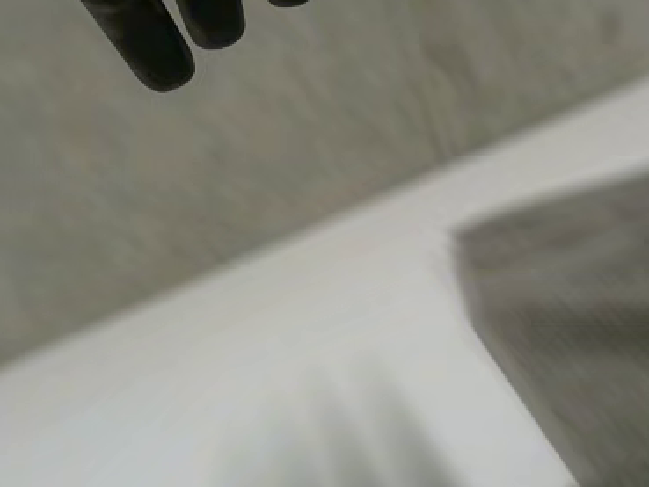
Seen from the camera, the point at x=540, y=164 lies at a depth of 0.631 m.
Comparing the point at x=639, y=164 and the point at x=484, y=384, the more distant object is the point at x=639, y=164.
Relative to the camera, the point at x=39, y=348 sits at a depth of 0.664 m.
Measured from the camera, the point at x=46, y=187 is 0.629 m away.
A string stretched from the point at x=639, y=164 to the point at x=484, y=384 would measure 0.274 m.
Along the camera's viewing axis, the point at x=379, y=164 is 0.681 m out.
